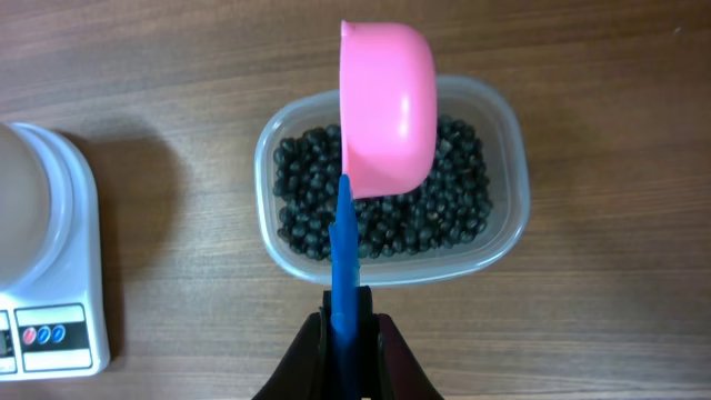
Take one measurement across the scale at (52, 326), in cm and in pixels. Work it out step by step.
Actual size ≈ 20.6 cm
Opposite edges: (54, 133), (54, 377)
Apparent size = 377 - 133 = 244 px
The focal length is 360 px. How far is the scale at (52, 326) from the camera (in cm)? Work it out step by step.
Distance from the camera = focal length * actual size / apparent size = 360 * 20.6 / 244 = 30.4 cm
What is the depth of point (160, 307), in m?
0.307
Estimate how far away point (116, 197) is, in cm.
32.0
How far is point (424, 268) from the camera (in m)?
0.205
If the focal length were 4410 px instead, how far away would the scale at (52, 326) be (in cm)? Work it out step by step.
Distance from the camera = focal length * actual size / apparent size = 4410 * 20.6 / 244 = 372.3 cm
